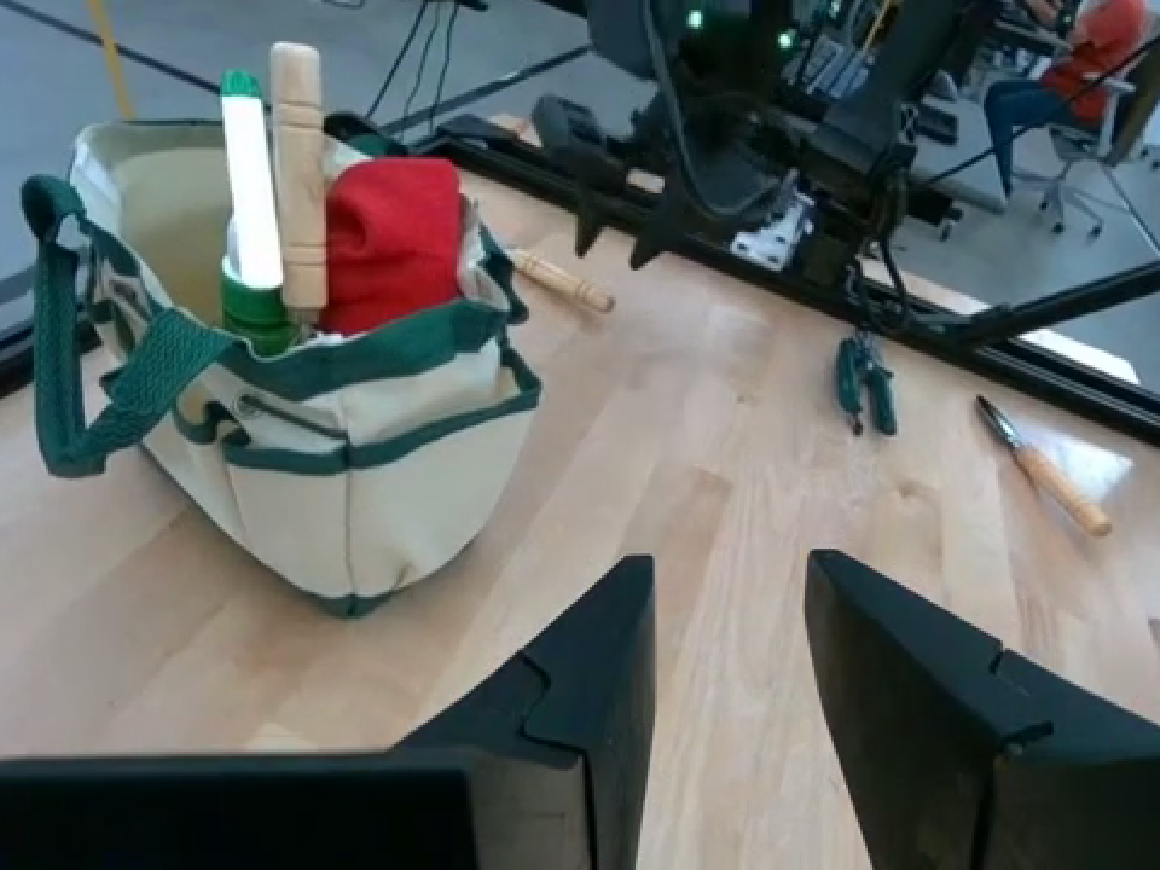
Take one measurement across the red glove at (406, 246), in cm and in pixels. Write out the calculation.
True span ~ 5.1 cm
Opposite edges: (327, 242), (460, 250)
Span in the image = sqrt((460 - 327)**2 + (250 - 242)**2) = 133 px
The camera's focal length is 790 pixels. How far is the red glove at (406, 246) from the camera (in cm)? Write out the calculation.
Depth = focal length * true span / span in the image = 790 * 5.1 / 133 = 30.3 cm
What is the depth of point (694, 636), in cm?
38.4
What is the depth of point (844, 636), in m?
0.09
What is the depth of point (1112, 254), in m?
4.03
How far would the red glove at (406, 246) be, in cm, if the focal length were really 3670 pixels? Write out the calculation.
Depth = focal length * true span / span in the image = 3670 * 5.1 / 133 = 140.7 cm
